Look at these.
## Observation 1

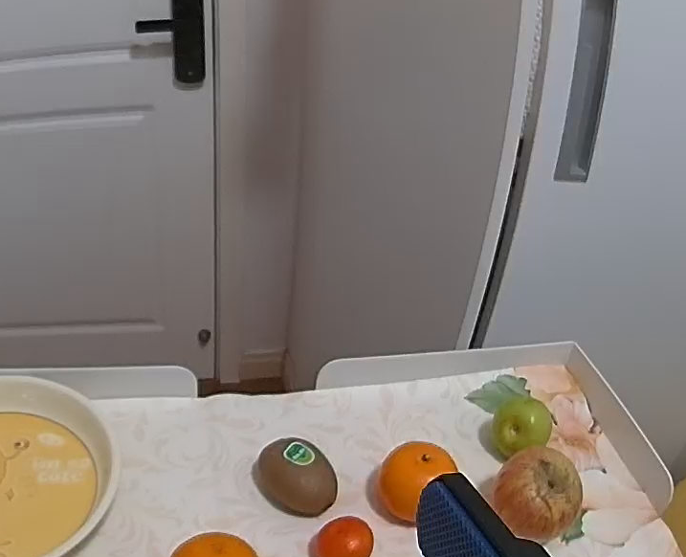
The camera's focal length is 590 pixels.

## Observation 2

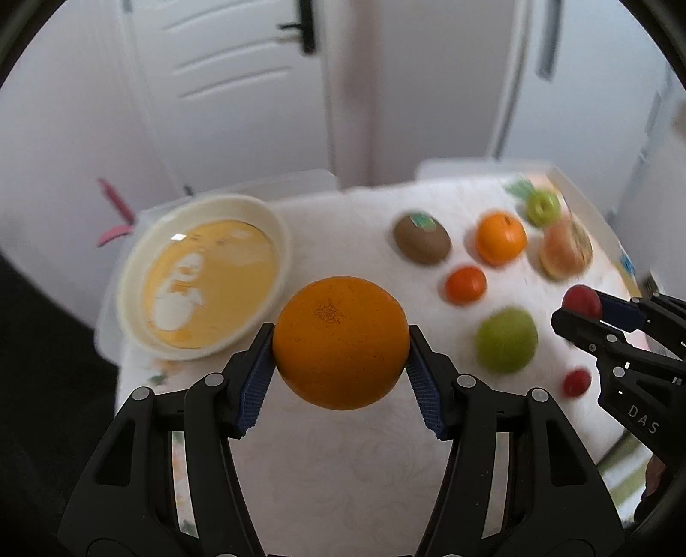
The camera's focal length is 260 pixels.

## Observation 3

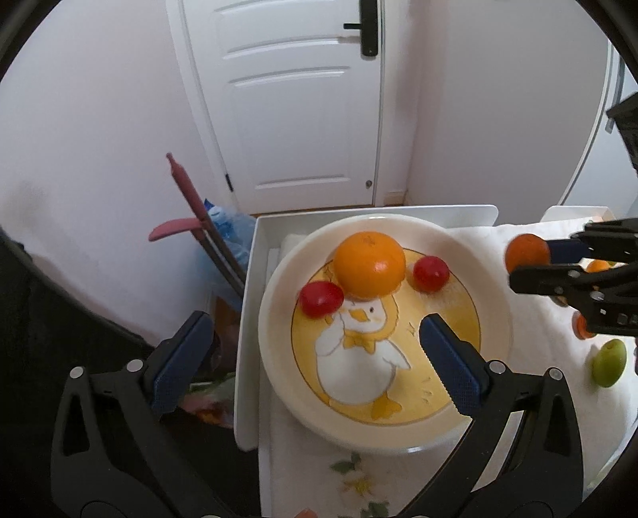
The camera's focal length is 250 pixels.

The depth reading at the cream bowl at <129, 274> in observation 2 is 0.22 meters.
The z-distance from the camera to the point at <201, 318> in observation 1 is 1.45 meters.
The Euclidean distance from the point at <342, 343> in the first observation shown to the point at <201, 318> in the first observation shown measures 0.51 meters.
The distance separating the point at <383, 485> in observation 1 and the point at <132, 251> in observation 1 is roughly 1.06 meters.
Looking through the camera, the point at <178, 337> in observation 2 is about 0.21 meters away.
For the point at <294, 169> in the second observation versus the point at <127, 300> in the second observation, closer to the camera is the point at <127, 300> in the second observation.
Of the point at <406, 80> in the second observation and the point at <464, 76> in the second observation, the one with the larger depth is the point at <406, 80> in the second observation.
